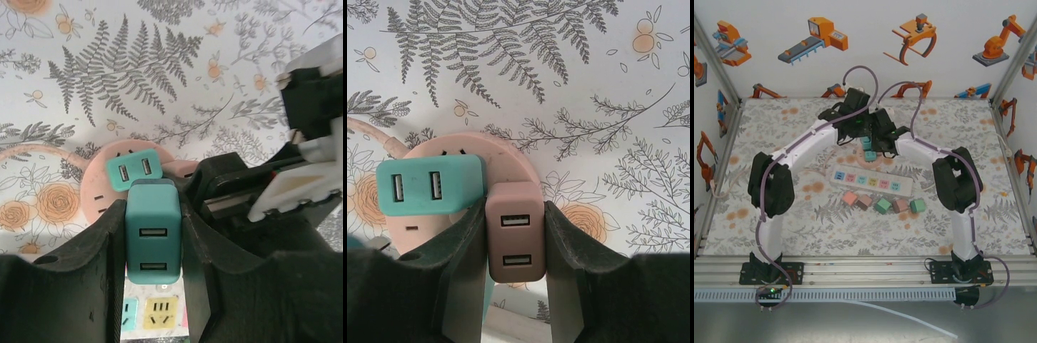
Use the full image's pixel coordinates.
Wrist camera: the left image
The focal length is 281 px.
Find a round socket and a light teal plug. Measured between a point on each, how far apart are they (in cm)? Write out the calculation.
Round socket: at (100, 190), depth ≈ 25.6 cm
Light teal plug: at (133, 170), depth ≈ 21.4 cm
Gap in the image plane ≈ 3.8 cm
Depth gap = 25.6 − 21.4 = 4.2 cm
Distance = √(gap in the image plane² + depth gap²) = √(3.8² + 4.2²) = 5.7 cm
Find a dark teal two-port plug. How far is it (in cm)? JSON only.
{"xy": [152, 232], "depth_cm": 12.7}
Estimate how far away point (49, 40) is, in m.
0.256
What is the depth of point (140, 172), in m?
0.215
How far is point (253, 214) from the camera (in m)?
0.127
